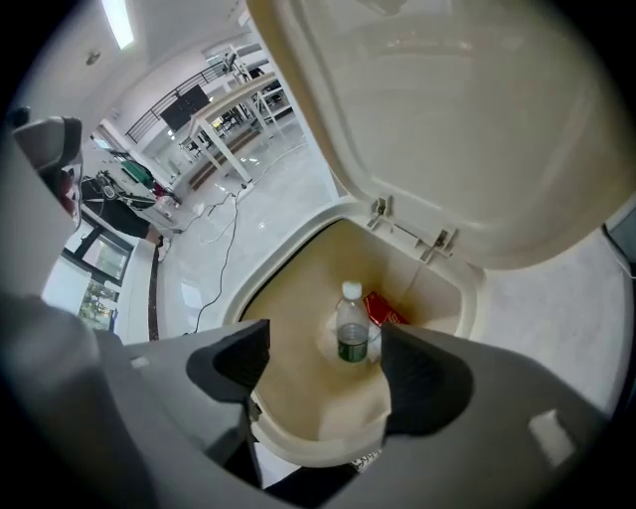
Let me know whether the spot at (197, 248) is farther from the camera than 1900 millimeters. No
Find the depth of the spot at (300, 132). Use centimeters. Maybe 145 centimeters.
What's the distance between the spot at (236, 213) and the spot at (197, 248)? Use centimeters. I get 48 centimeters.
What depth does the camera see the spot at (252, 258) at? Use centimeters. Looks like 75 centimeters.
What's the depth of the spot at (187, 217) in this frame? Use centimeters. Its depth is about 160 centimeters.
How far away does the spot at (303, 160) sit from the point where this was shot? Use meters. Approximately 1.05 meters.
